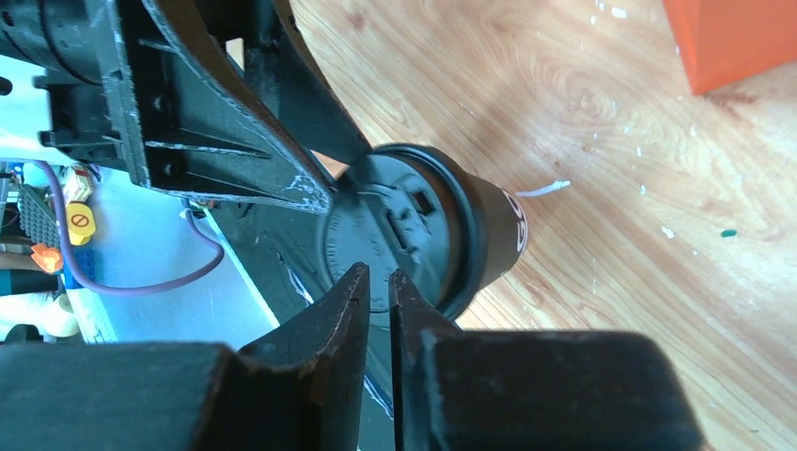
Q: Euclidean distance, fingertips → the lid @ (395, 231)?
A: About 2.9 cm.
